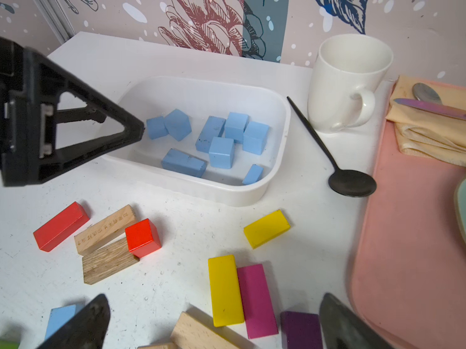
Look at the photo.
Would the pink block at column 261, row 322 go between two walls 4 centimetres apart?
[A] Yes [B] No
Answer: [A] Yes
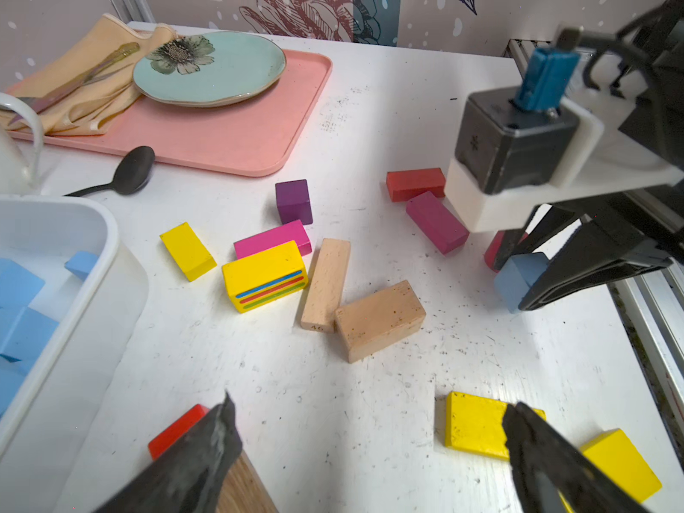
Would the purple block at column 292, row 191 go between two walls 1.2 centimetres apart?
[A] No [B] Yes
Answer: [A] No
